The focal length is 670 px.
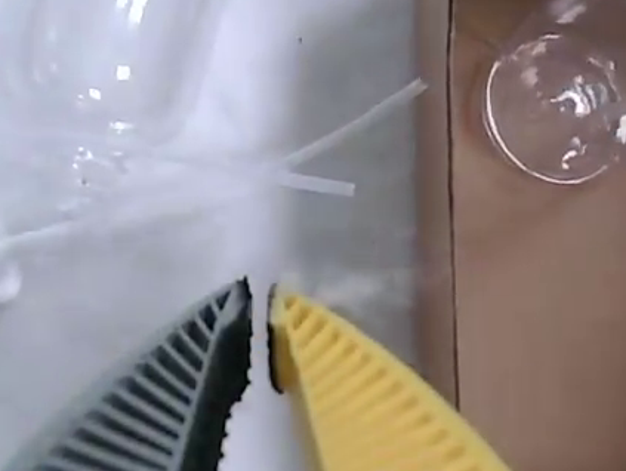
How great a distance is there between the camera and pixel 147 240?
0.164m

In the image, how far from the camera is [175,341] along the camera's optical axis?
0.114 meters

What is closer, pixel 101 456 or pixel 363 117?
pixel 101 456

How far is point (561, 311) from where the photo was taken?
158 millimetres

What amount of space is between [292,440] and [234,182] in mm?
64

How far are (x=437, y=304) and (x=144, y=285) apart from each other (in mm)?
70

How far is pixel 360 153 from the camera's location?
0.168 metres

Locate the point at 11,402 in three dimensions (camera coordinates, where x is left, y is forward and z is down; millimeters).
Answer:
(72, 162, 40)

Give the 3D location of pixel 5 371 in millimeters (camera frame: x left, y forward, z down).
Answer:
(74, 162, 32)

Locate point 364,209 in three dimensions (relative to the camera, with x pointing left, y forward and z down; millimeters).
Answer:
(-13, 167, -6)

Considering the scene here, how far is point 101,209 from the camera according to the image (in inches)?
6.45

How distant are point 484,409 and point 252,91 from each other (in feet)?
0.306

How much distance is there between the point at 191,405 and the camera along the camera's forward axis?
3.86 inches

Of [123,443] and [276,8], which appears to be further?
[276,8]

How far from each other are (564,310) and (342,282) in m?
0.051

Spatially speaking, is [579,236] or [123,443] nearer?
[123,443]

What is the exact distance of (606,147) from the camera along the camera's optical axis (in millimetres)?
159

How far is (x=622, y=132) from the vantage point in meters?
0.159

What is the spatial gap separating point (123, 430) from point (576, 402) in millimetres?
109

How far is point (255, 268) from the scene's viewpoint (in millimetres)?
166

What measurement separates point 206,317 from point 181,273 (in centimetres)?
4.4
